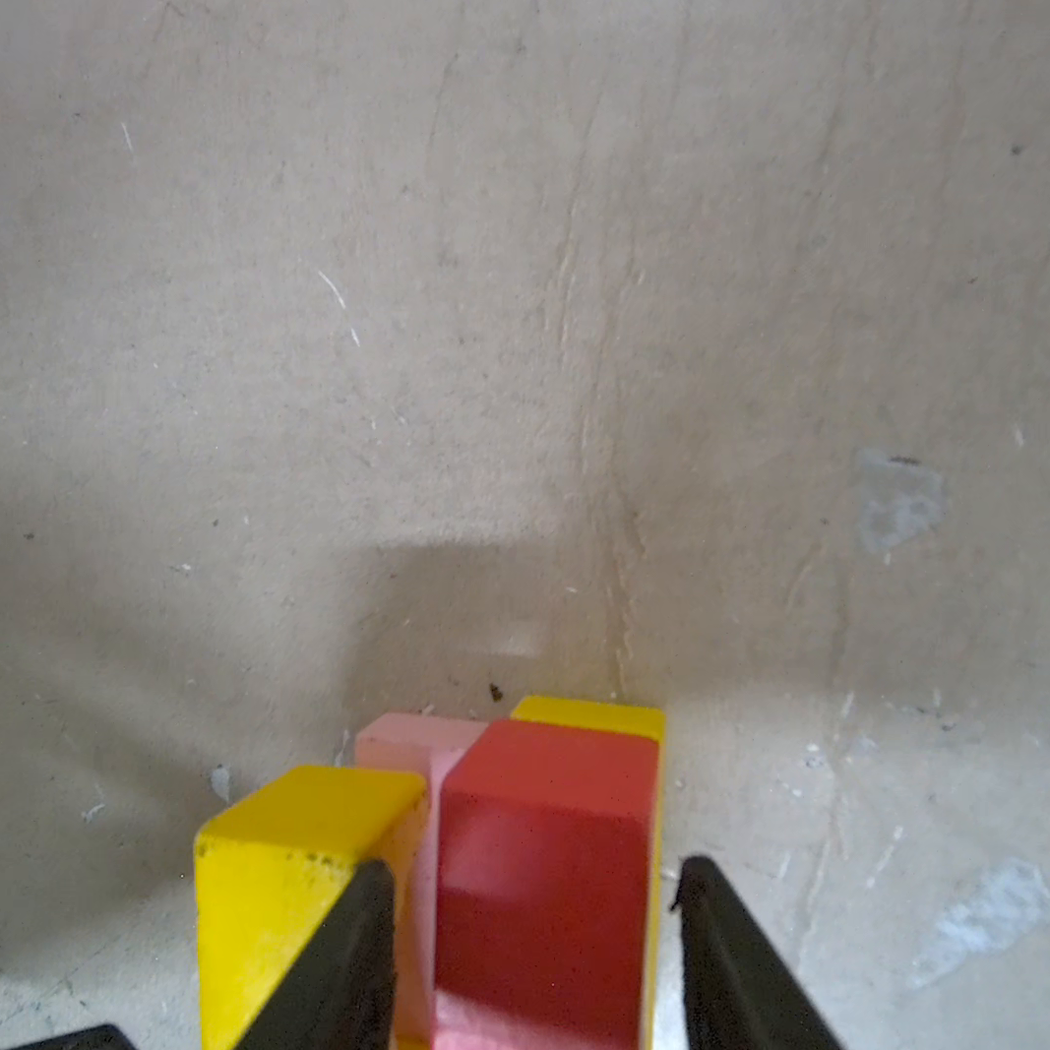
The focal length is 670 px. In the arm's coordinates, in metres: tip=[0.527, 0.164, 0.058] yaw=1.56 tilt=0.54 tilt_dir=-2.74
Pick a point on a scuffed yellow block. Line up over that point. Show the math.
Scuffed yellow block: at (279, 851)
Spot straight below the gripper: (523, 902)
Gap right in the image ≈ -0.034 m
Gap up in the image ≈ 0.006 m
Image right, in the arm's axes = (cos(yaw), sin(yaw)) = (cos(1.56), sin(1.56)) = (0.011, 1.000)
Image up, in the arm's axes = (-sin(yaw), cos(yaw)) = (-1.000, 0.011)
Move = gap right × image right + gap up × image up = -0.034 × (0.011, 1.000) + 0.006 × (-1.000, 0.011) = (-0.006, -0.034) m
New position = tip + move = (0.527, 0.164) + (-0.006, -0.034) = (0.521, 0.130) m
Length of the move = √((-0.006)² + (-0.034)²) = 0.035 m
Lined up already (within 0.02 m)? 0.035 ≥ 0.02, so no
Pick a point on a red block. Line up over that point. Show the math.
Red block: at (548, 798)
Spot straight below the gripper: (523, 902)
Gap right in the image ≈ 0.005 m
Gap up in the image ≈ 0.015 m
Image right, in the arm's axes = (cos(yaw), sin(yaw)) = (cos(1.56), sin(1.56)) = (0.011, 1.000)
Image up, in the arm's axes = (-sin(yaw), cos(yaw)) = (-1.000, 0.011)
Move = gap right × image right + gap up × image up = 0.005 × (0.011, 1.000) + 0.015 × (-1.000, 0.011) = (-0.015, 0.005) m
New position = tip + move = (0.527, 0.164) + (-0.015, 0.005) = (0.512, 0.169) m
Length of the move = √((-0.015)² + 0.005²) = 0.016 m
Lined up already (within 0.02 m)? 0.016 < 0.02, so yes
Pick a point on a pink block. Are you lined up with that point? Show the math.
Pink block: at (417, 744)
Spot straight below the gripper: (523, 902)
Gap right in the image ≈ -0.025 m
Gap up in the image ≈ 0.013 m
Image right, in the arm's axes = (cos(yaw), sin(yaw)) = (cos(1.56), sin(1.56)) = (0.011, 1.000)
Image up, in the arm's axes = (-sin(yaw), cos(yaw)) = (-1.000, 0.011)
Move = gap right × image right + gap up × image up = -0.025 × (0.011, 1.000) + 0.013 × (-1.000, 0.011) = (-0.013, -0.025) m
New position = tip + move = (0.527, 0.164) + (-0.013, -0.025) = (0.514, 0.139) m
Length of the move = √((-0.013)² + (-0.025)²) = 0.028 m
Lined up (within 0.02 m)? 0.028 ≥ 0.02, so no
